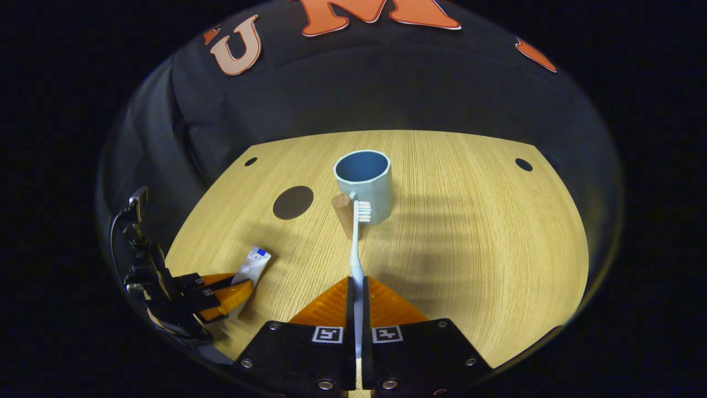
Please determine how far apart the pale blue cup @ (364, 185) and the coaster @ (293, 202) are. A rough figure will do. ~190 millimetres
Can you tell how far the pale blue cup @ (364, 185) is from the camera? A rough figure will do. Roughly 207 millimetres.
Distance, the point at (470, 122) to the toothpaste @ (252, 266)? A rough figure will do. About 606 millimetres apart.
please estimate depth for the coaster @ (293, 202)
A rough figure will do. Maybe 339 millimetres.
